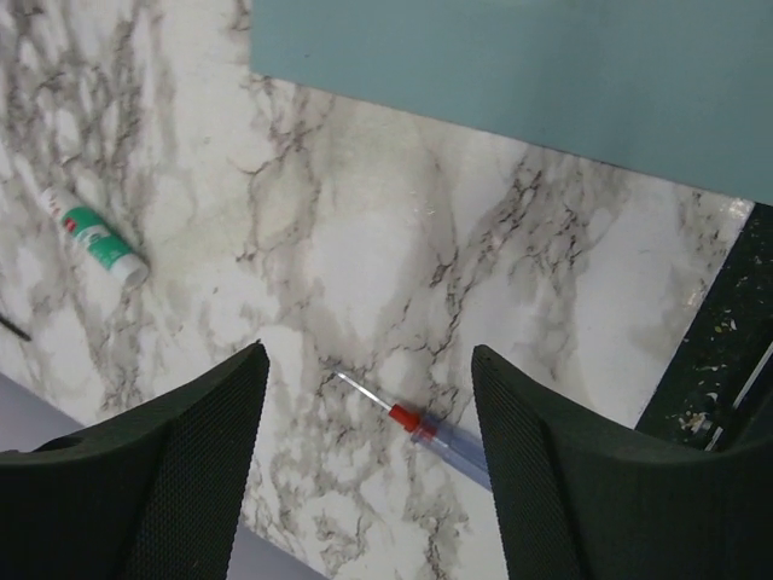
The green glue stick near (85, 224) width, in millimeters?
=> My estimate is 20 mm.
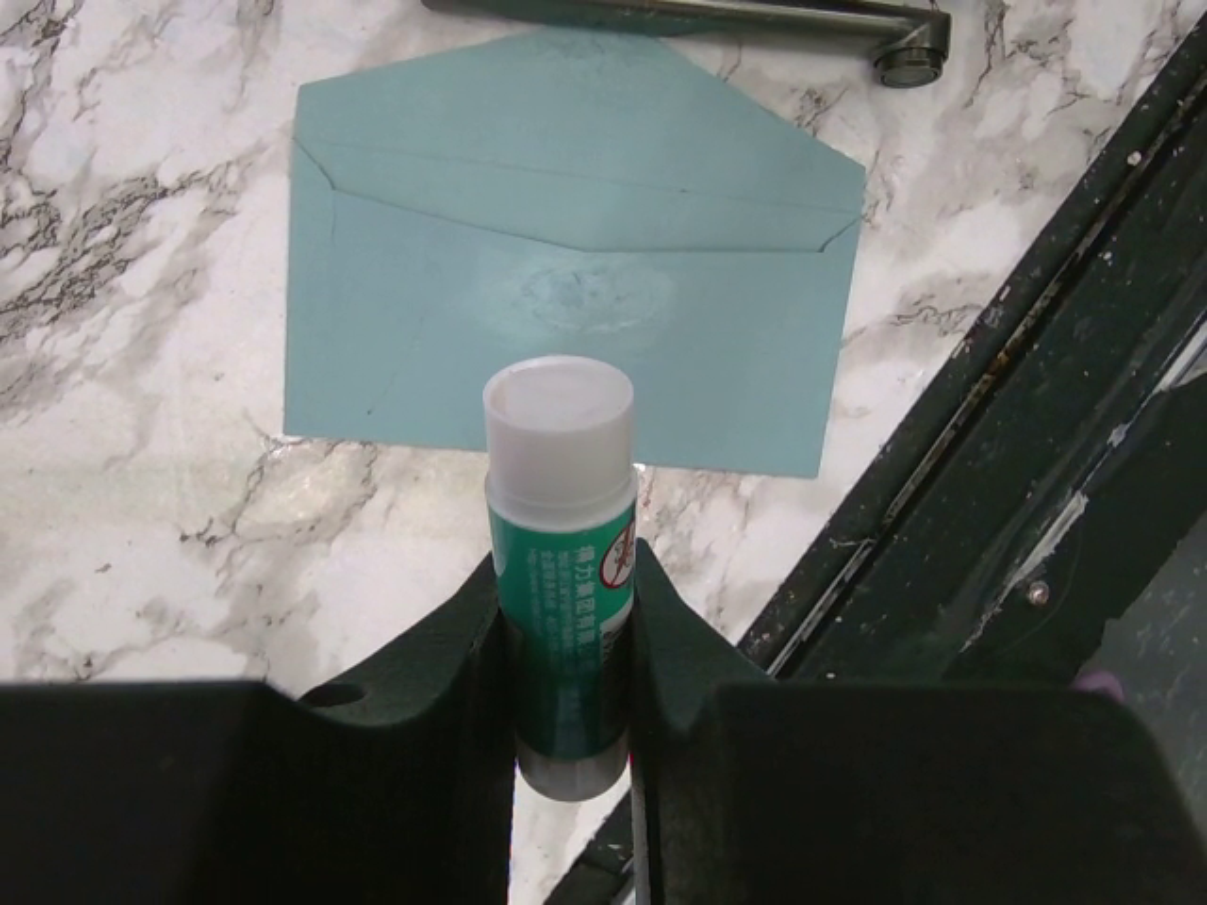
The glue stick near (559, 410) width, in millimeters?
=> My estimate is 18 mm.
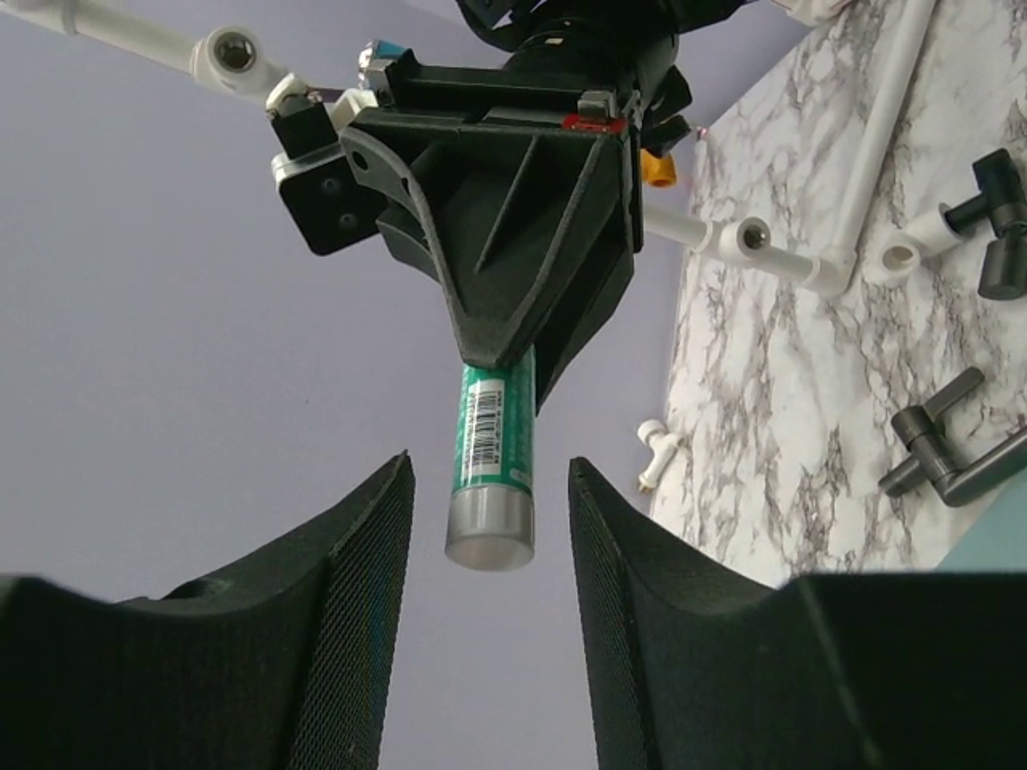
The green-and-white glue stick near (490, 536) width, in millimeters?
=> My estimate is 18 mm.
